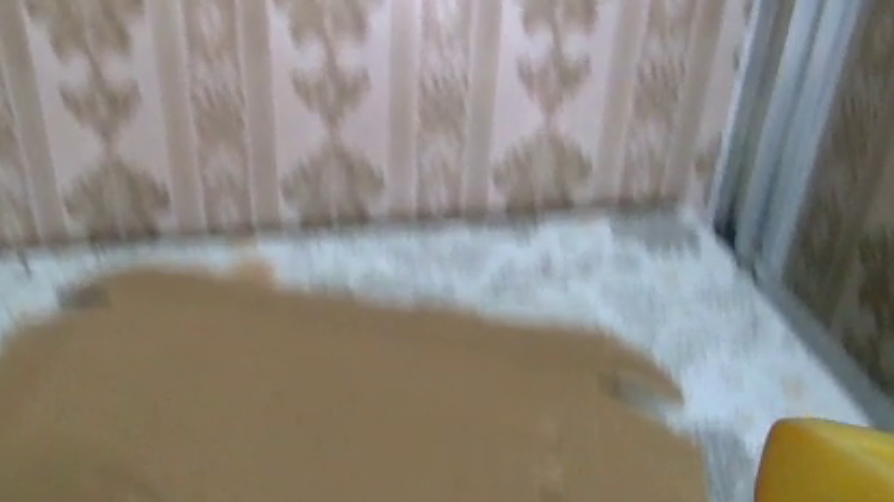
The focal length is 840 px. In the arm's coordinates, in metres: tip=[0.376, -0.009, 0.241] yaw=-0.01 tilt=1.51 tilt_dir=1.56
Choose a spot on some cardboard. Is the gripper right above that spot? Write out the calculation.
Cardboard: pixel (197, 470)
Spot straight below the gripper: below the picture
Offset right in the picture: about -0.069 m
Offset up in the picture: about 0.200 m
Picture right, in the arm's axes = (cos(yaw), sin(yaw)) = (cos(-0.01), sin(-0.01)) = (1.000, -0.010)
Picture up, in the arm's axes = (-sin(yaw), cos(yaw)) = (0.010, 1.000)
Move = offset right * picture right + offset up * picture up = -0.069 * (1.000, -0.010) + 0.200 * (0.010, 1.000) = (-0.067, 0.201) m
New position = tip + move = (0.376, -0.009) + (-0.067, 0.201) = (0.309, 0.192) m
Length of the move = sqrt((-0.067)^2 + 0.201^2) = 0.212 m
Lined up (within 0.02 m)? 0.212 >= 0.02, so no
